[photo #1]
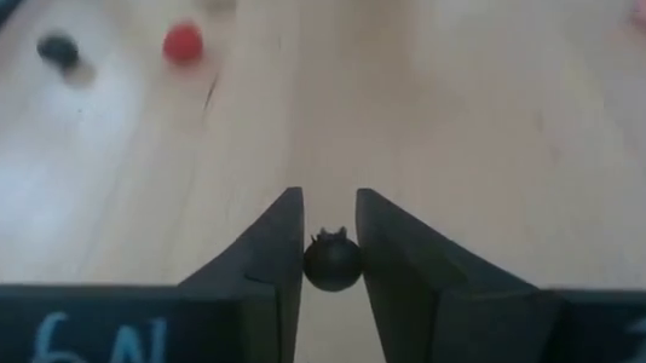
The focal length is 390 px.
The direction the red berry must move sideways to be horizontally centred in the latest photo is right.
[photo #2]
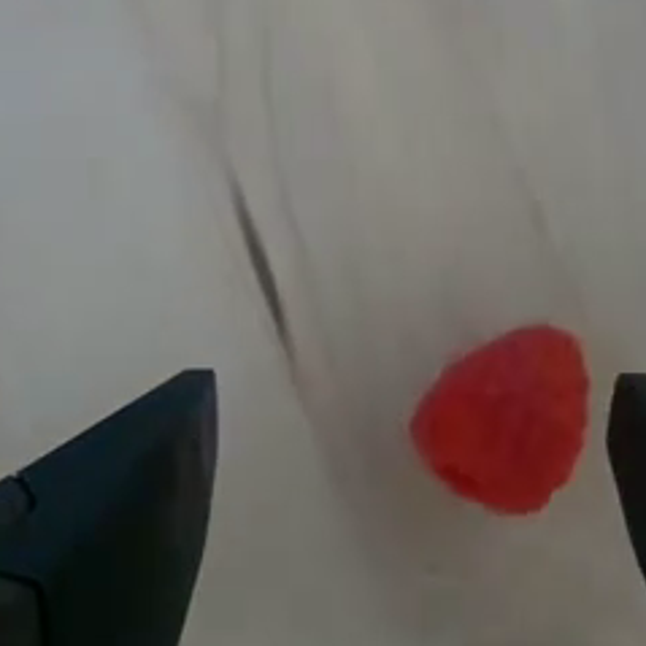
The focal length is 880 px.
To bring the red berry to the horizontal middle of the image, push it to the left.
